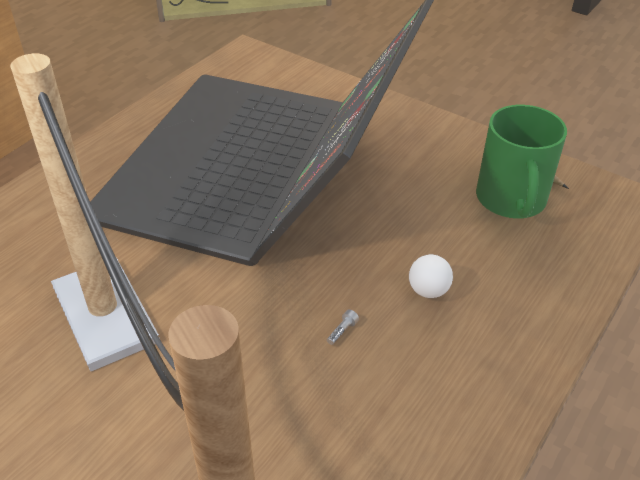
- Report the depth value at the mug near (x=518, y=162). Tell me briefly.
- Roughly 779 millimeters.
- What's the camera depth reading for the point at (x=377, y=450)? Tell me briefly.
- About 622 millimeters from the camera.
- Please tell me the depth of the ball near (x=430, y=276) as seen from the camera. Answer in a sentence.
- Its depth is about 715 millimeters.
